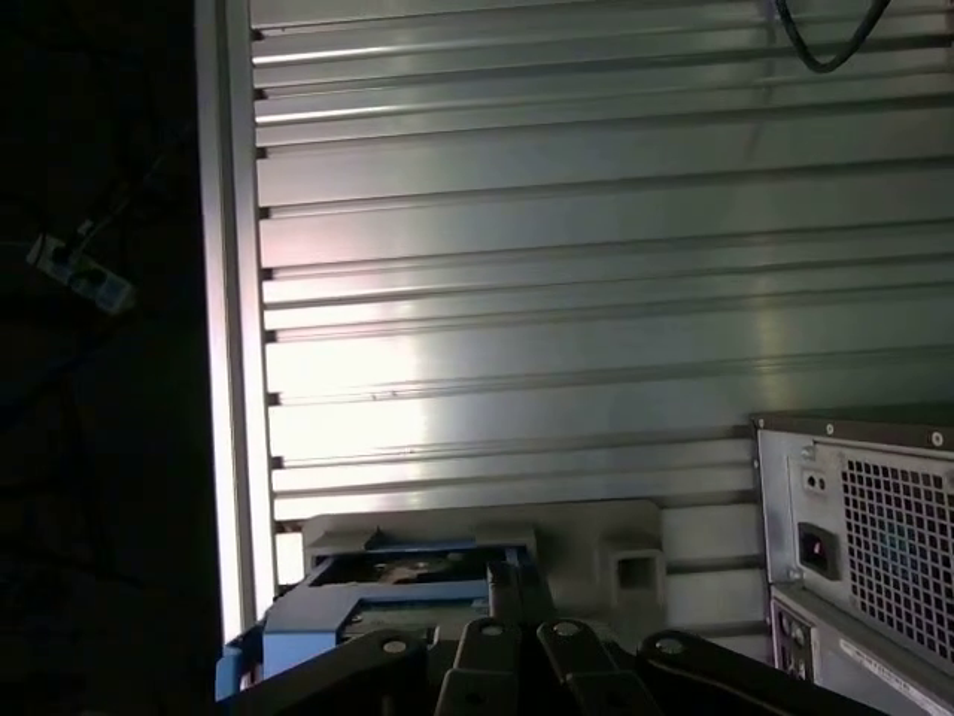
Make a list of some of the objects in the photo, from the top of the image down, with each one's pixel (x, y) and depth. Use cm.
1. black cable: [118, 199]; 122.7 cm
2. white power strip: [114, 294]; 121.4 cm
3. black cable: [40, 388]; 120.2 cm
4. black cable: [76, 463]; 119.6 cm
5. black cable: [26, 554]; 119.0 cm
6. blue and gray plastic device: [433, 591]; 24.8 cm

